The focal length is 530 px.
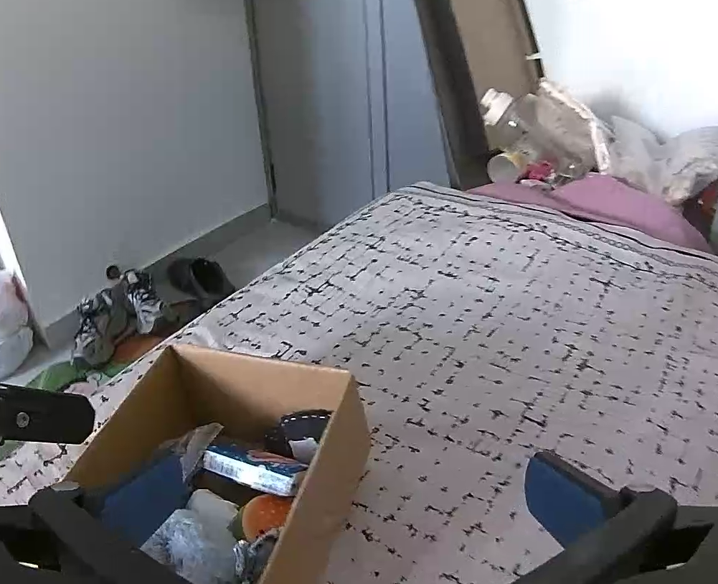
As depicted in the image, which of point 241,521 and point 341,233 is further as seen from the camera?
point 341,233

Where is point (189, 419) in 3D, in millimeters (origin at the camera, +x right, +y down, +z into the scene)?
(-142, 106, 423)

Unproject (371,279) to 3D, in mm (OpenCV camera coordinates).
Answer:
(15, -15, 624)

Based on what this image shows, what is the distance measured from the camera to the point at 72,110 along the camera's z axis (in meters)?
1.201

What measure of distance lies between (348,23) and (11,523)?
1530 millimetres

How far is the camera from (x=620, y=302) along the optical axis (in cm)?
55.3

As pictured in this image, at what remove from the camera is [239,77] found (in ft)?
5.315

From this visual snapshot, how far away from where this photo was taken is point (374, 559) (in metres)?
0.330

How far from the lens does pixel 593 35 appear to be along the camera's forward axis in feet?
3.305

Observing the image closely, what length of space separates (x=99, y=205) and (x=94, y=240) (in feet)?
0.337

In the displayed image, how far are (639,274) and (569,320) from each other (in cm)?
14.7

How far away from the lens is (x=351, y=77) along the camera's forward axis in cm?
146.2

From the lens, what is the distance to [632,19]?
930mm

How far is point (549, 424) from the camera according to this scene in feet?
1.345

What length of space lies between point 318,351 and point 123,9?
4.028 feet

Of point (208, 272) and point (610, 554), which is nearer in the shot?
point (610, 554)

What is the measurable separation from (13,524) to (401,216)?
706 mm

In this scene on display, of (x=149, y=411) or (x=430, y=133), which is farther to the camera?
(x=430, y=133)

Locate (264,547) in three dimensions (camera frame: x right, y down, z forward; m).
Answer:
(-0.054, 0.144, 0.276)

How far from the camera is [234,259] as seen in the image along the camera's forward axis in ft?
5.525

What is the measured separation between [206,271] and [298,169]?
496mm

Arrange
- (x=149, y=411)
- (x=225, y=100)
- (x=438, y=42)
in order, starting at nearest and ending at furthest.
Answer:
(x=149, y=411)
(x=438, y=42)
(x=225, y=100)

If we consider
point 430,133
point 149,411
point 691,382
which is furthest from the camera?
point 430,133
